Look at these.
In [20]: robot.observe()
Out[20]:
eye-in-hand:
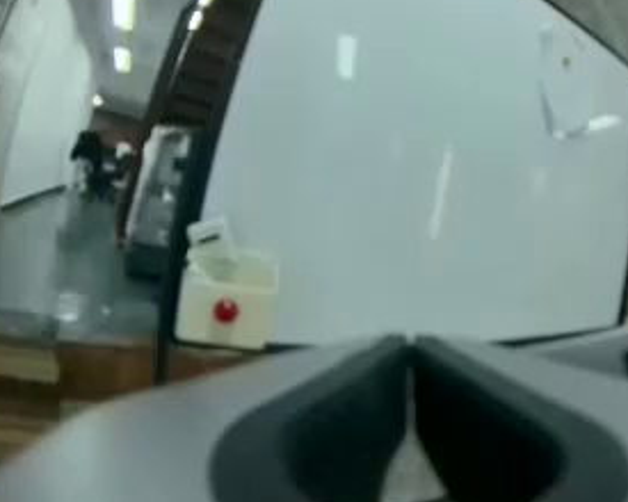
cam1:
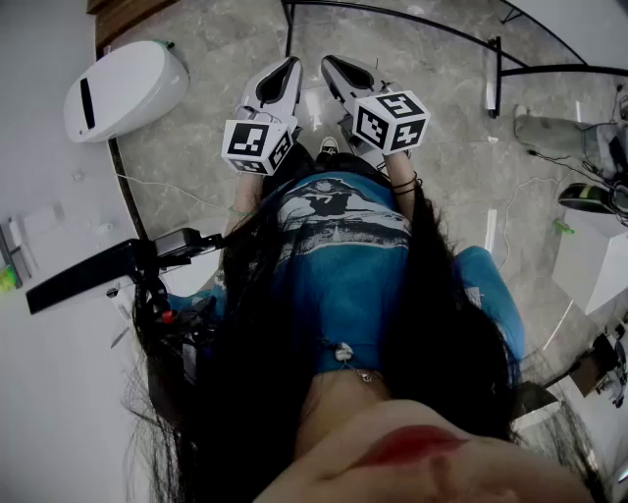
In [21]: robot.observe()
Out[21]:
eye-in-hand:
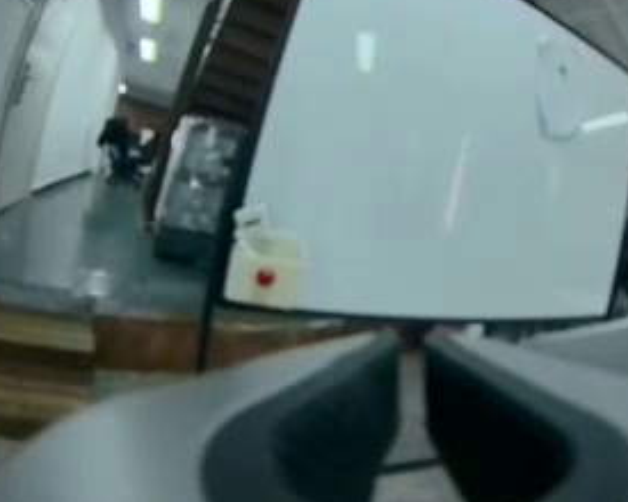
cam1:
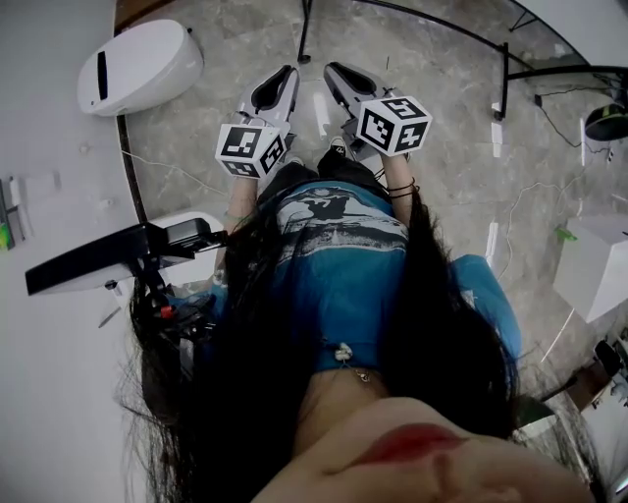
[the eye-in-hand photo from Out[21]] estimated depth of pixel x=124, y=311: 66.5 inches
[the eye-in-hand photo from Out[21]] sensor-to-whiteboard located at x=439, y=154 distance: 25.9 inches
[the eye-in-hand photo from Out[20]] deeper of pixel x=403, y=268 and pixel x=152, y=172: pixel x=152, y=172
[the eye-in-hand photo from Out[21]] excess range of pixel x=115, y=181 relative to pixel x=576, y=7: 116.0 inches
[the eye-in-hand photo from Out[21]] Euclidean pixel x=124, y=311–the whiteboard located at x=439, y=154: 64.6 inches
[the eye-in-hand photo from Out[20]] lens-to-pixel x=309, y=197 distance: 21.8 inches
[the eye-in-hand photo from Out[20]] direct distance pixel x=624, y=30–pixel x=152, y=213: 156.7 inches
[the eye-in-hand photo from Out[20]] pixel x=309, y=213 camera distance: 22.0 inches
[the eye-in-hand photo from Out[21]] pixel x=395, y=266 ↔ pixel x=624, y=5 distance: 98.1 inches
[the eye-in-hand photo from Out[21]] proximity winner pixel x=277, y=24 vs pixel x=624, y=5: pixel x=624, y=5
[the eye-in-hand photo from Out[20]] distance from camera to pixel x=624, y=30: 63.6 inches
